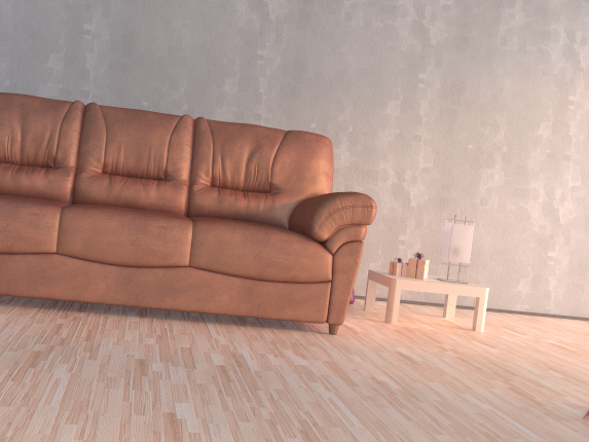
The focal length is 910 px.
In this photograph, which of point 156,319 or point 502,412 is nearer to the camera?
point 502,412

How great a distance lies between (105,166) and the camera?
4592 mm

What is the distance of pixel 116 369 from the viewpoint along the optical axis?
283 cm

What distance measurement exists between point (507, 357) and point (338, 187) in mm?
2112

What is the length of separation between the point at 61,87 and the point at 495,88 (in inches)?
109

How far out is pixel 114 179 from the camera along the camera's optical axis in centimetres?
453

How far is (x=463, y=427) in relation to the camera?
256 cm

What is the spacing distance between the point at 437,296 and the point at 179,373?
3379 mm

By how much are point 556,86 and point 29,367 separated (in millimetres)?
4399

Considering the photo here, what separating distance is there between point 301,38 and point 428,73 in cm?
85

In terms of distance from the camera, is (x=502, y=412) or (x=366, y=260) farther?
(x=366, y=260)

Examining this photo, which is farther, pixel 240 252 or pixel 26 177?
pixel 26 177

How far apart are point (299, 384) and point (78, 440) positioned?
101 cm

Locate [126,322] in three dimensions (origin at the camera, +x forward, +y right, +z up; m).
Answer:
(3.82, -0.70, -0.42)

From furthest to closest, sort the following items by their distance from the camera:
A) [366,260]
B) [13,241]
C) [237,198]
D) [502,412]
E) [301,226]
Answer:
[366,260] → [237,198] → [301,226] → [13,241] → [502,412]

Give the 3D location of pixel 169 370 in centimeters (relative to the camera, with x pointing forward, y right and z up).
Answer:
(291, -40, -48)

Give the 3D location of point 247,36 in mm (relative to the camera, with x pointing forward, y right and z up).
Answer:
(5720, -291, 1140)

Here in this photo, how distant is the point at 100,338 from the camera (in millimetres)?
3355

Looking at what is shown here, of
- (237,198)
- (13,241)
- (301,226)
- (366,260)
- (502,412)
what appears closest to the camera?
(502,412)

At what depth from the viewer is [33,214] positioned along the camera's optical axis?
12.7 feet

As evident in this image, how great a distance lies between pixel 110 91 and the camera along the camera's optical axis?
560cm

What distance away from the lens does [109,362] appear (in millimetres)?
2935

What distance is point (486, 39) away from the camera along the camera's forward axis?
19.6 feet
